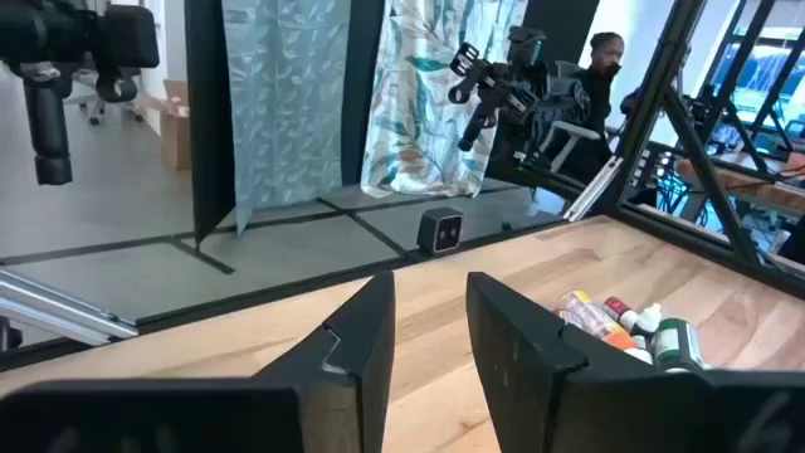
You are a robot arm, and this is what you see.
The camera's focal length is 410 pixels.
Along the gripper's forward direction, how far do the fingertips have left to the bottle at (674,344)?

approximately 203 millimeters

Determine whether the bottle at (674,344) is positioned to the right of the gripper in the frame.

yes

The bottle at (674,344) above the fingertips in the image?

no

